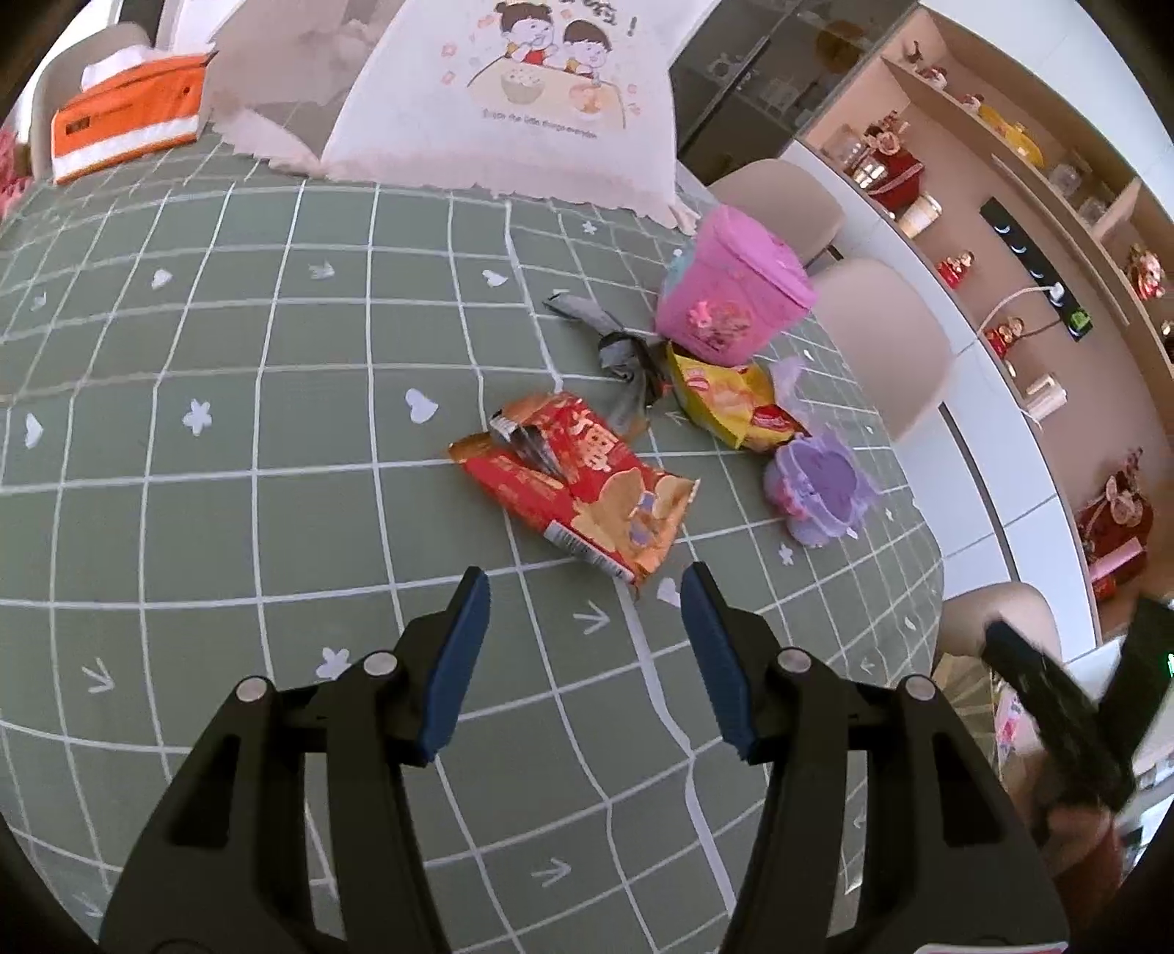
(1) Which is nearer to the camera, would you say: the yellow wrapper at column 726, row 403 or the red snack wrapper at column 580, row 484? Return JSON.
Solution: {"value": "red snack wrapper"}
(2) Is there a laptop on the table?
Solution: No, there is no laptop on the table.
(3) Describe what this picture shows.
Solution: A black two-fingered gripper is held over a table with a green and white grid tablecloth, where snack wrappers, a pink tub and a purple cup-like item lie, with chairs and a shelf unit behind.
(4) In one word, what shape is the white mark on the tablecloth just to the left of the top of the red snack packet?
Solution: Heart
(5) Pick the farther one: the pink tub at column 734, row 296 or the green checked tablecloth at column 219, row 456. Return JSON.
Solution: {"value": "pink tub"}
